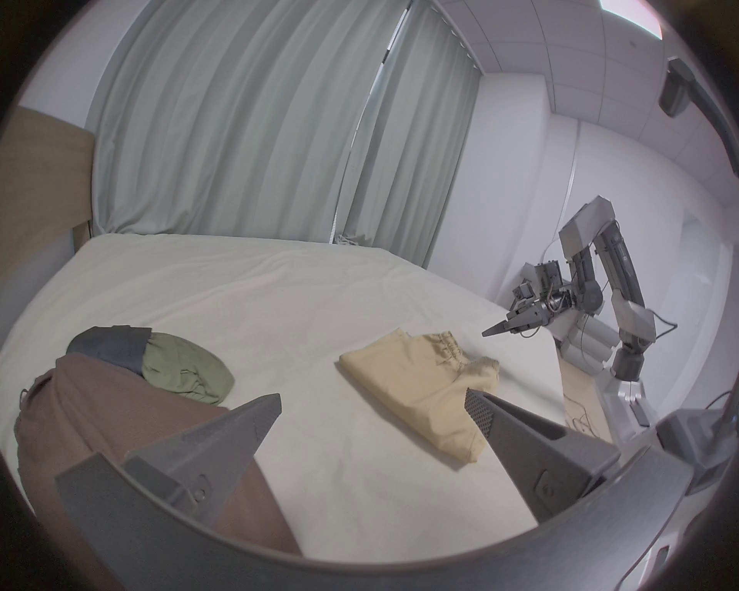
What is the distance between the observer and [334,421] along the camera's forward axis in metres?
0.238

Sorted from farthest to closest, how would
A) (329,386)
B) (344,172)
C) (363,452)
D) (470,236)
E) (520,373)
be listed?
(470,236)
(344,172)
(520,373)
(329,386)
(363,452)

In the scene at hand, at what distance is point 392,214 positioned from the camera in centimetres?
168.5

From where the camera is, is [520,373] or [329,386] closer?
[329,386]

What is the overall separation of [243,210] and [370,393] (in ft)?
3.705

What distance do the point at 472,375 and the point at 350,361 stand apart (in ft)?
0.750

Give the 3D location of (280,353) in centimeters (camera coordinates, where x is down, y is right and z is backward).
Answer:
(9.9, -15.3, -31.8)

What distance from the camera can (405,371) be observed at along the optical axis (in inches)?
12.85

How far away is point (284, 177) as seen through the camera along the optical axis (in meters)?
0.986

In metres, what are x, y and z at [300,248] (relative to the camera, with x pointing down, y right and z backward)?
(-0.256, -0.373, -1.029)

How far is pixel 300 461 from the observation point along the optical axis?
17.7cm

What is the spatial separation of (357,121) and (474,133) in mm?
1601

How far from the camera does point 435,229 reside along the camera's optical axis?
7.165 ft

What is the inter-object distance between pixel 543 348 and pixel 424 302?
1.811 ft

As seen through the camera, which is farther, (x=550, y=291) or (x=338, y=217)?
(x=338, y=217)

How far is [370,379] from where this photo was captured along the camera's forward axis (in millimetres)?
292

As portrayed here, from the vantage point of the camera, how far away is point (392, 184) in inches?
61.72

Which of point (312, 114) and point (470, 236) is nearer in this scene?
point (312, 114)

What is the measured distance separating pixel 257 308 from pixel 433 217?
6.678ft

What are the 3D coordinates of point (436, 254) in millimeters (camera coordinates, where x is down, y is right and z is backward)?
(-483, 787, -2242)

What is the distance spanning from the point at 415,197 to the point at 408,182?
16.9cm

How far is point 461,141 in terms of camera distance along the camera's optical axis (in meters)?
1.740

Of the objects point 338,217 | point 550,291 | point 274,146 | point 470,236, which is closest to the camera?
point 550,291
